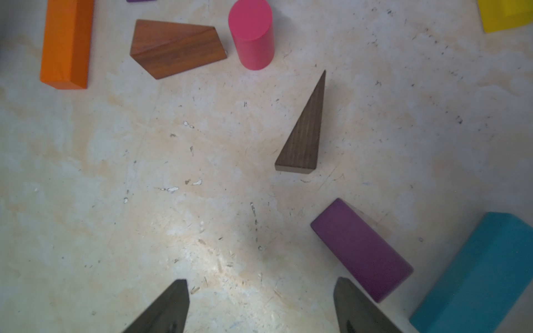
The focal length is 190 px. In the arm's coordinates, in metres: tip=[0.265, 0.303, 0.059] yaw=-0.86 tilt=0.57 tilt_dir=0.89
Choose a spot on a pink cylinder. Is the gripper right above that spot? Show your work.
Pink cylinder: at (250, 13)
Spot straight below the gripper: (271, 254)
Error right in the image ≈ -0.012 m
Error up in the image ≈ 0.154 m
Image right, in the arm's axes = (cos(yaw), sin(yaw)) = (cos(-0.86), sin(-0.86)) = (0.652, -0.758)
Image up, in the arm's axes = (-sin(yaw), cos(yaw)) = (0.758, 0.652)
Move = error right · image right + error up · image up = -0.012 · (0.652, -0.758) + 0.154 · (0.758, 0.652) = (0.109, 0.110) m
Target = tip + move = (0.265, 0.303) + (0.109, 0.110) = (0.374, 0.413) m
Distance to move = √(0.109² + 0.110²) = 0.155 m
Lined up (within 0.02 m)? 0.155 ≥ 0.02, so no
